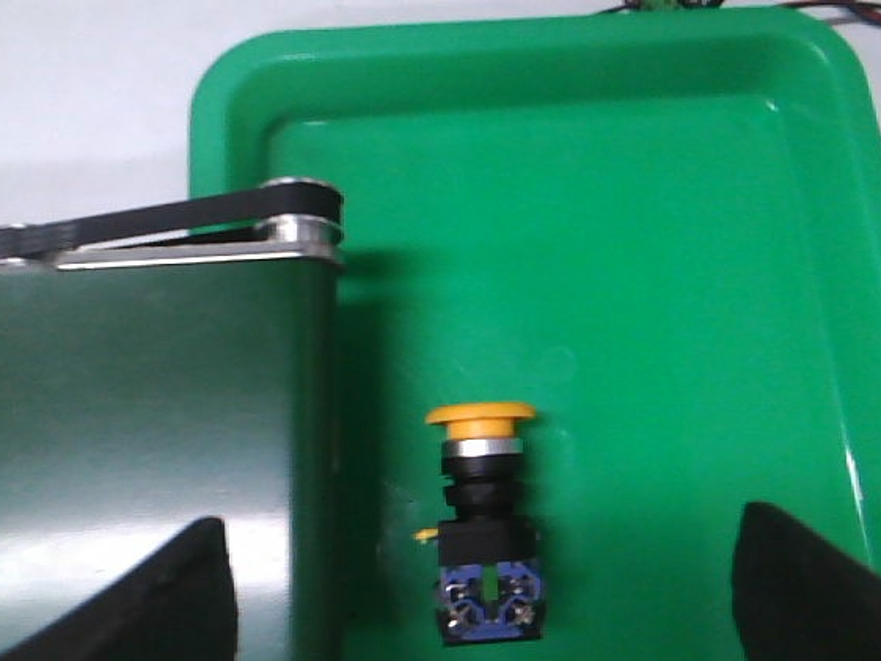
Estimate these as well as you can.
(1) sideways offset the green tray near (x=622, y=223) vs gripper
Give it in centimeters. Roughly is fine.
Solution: 5 cm right
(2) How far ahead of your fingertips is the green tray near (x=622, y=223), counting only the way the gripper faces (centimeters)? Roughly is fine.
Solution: 22 cm
